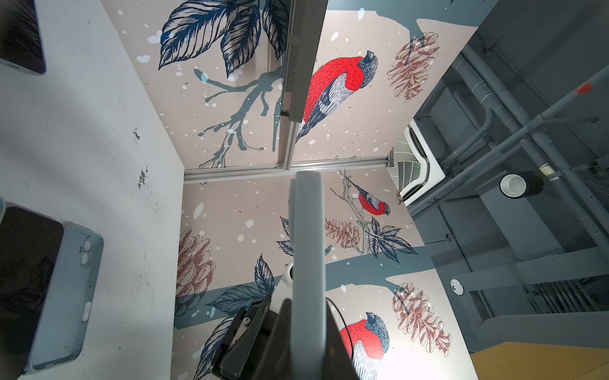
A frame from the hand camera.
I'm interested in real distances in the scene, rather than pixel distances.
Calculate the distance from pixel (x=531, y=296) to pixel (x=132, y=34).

2731 mm

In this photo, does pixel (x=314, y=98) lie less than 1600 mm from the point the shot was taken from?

Yes

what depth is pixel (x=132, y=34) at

464 mm

